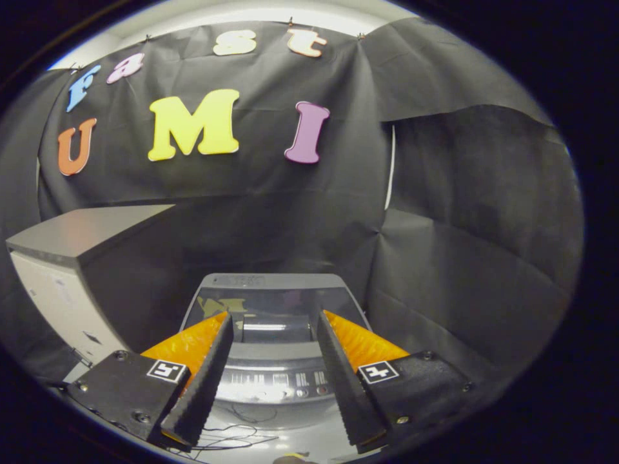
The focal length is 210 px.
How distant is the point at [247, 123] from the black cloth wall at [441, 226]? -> 77.4cm
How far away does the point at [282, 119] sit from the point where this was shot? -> 64.6cm
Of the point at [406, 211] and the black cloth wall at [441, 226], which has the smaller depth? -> the black cloth wall at [441, 226]
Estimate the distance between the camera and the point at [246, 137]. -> 63.8cm
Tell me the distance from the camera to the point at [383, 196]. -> 78.8cm
